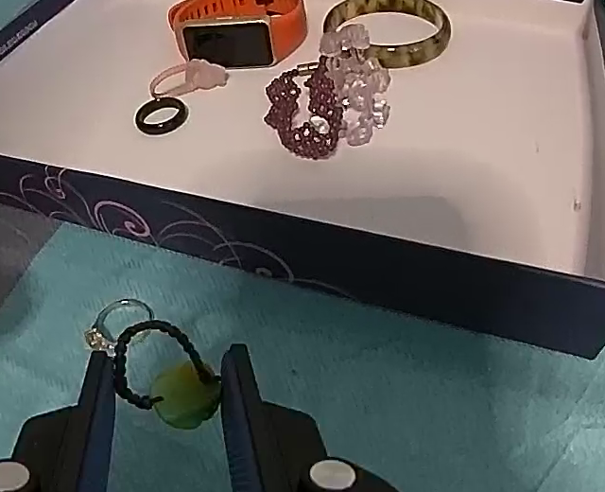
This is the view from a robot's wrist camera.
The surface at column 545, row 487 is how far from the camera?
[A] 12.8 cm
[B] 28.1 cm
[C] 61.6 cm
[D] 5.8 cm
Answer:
A
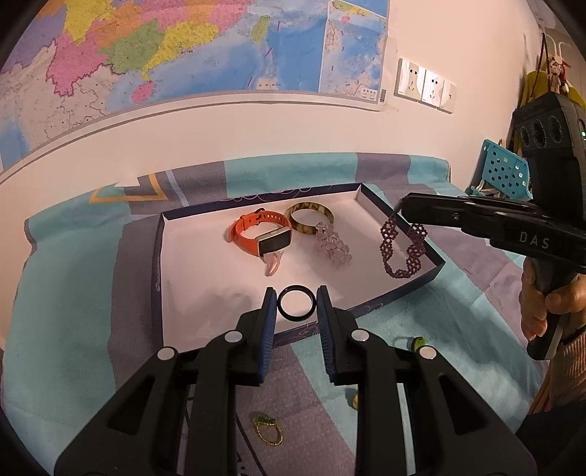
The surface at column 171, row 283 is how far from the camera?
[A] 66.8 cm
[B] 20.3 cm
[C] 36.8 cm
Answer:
B
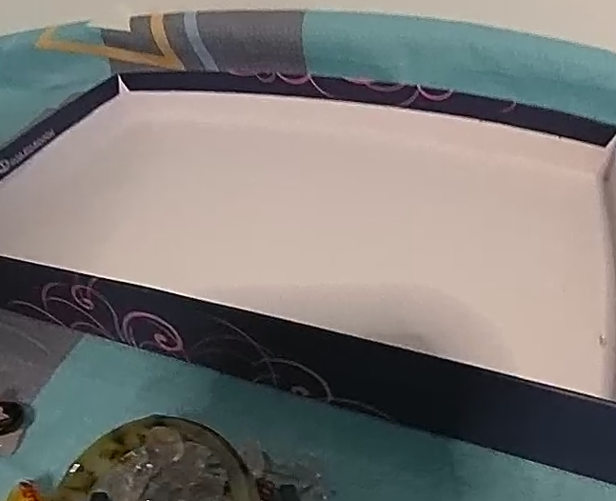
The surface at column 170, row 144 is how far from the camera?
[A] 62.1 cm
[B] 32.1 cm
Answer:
B
